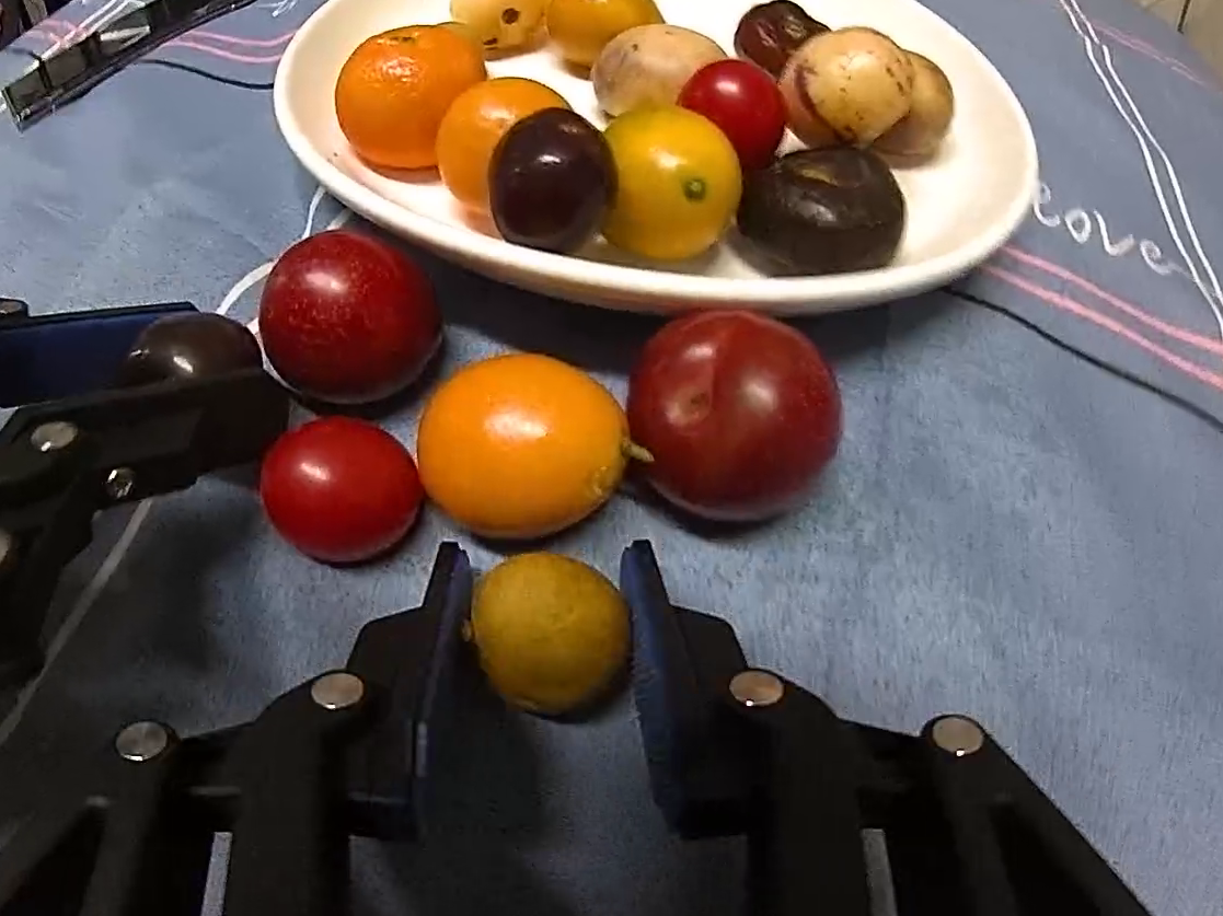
Moving the small red tomato at column 342, row 490 over to the black phone requires a horizontal shift in the frame to the left.
From the dark red fruit at column 348, row 308, the spot where the black phone at column 75, row 70 is lies, in the camera's frame, 0.220 m left, 0.160 m up and 0.141 m forward.
toward the small red tomato at column 342, row 490, the camera-relative depth direction for the black phone: closer
